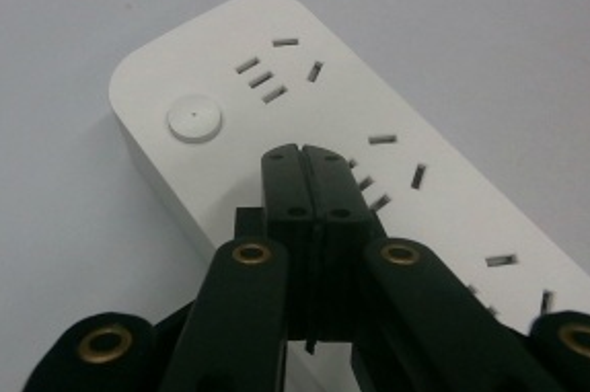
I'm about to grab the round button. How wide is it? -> 1.4 cm.
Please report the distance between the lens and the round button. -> 11.9 cm.
